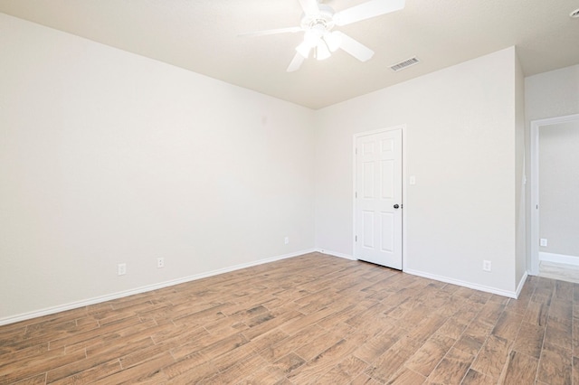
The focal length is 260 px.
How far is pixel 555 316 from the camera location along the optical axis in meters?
2.41

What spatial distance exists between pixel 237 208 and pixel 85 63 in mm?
2415

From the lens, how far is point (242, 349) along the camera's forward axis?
192 cm

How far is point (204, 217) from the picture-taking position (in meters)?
3.53

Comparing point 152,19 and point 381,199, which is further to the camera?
point 381,199

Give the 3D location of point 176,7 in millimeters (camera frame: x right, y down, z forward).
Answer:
(-975, -1601, 2213)

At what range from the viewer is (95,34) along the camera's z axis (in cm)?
260

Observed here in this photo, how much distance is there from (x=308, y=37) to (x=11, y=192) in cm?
298

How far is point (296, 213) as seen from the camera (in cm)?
475

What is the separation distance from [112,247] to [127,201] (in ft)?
1.72

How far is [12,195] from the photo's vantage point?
2.33m

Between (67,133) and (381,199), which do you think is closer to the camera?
(67,133)

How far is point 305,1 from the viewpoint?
179cm

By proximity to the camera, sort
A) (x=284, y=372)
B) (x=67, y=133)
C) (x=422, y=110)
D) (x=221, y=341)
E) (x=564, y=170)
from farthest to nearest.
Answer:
(x=564, y=170), (x=422, y=110), (x=67, y=133), (x=221, y=341), (x=284, y=372)

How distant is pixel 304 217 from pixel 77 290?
339 centimetres

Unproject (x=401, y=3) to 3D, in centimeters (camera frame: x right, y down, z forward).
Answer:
(73, -123, 166)

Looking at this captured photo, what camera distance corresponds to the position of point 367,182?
424 cm

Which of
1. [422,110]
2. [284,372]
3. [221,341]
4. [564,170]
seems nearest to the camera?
[284,372]

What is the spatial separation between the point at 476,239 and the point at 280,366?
2.74 metres

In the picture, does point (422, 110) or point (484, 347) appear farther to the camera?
point (422, 110)

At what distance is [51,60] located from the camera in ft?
8.21

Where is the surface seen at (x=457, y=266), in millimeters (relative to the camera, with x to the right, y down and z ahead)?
(2113, 928, 3219)

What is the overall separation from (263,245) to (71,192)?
101 inches
